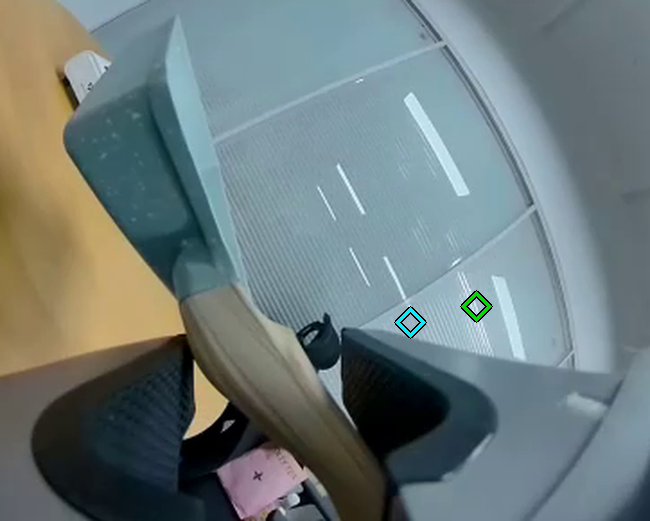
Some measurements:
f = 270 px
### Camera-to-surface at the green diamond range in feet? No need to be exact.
5ft.

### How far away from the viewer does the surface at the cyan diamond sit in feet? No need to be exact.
4ft.

